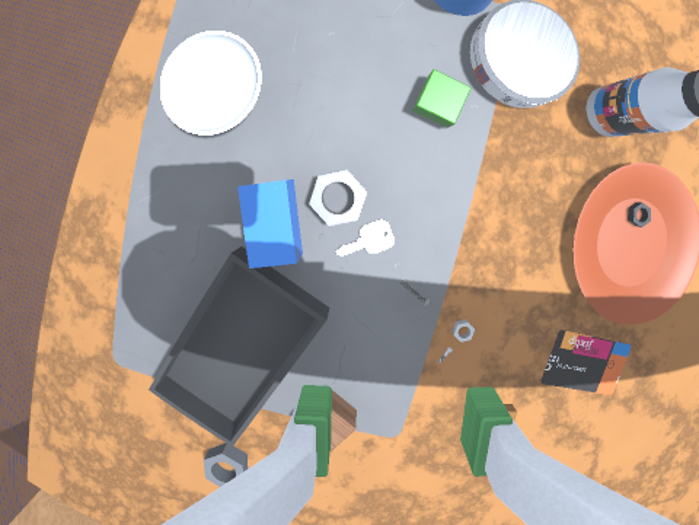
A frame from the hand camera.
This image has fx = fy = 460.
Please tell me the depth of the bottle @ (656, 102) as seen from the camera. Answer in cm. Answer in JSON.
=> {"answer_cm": 24.7}
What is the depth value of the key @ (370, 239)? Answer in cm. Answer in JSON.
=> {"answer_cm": 36.7}
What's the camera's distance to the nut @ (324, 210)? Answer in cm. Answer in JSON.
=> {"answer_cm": 34.7}
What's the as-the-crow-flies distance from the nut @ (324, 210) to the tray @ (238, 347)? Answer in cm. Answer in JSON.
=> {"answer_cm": 14.2}
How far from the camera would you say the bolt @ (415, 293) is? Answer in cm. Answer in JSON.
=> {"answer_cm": 37.4}
